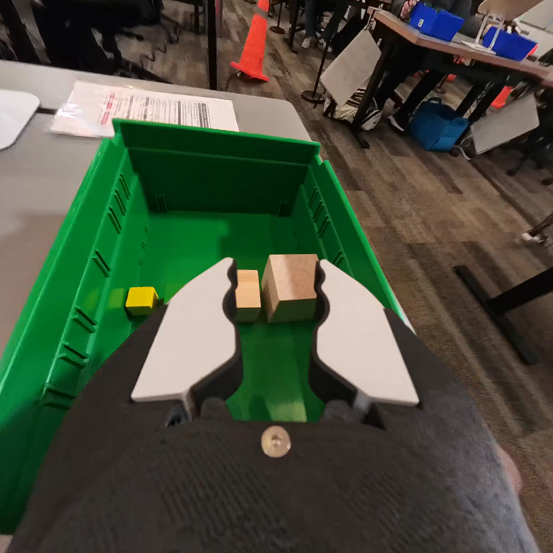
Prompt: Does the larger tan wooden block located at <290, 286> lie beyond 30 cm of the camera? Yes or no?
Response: no

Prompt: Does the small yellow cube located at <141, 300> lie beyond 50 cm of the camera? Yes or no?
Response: no

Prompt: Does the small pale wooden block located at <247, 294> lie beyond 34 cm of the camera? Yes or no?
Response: no

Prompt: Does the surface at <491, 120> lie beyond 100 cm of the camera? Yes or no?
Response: yes

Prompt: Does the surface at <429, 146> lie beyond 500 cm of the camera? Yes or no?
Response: no

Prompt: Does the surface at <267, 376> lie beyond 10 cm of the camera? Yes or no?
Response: yes

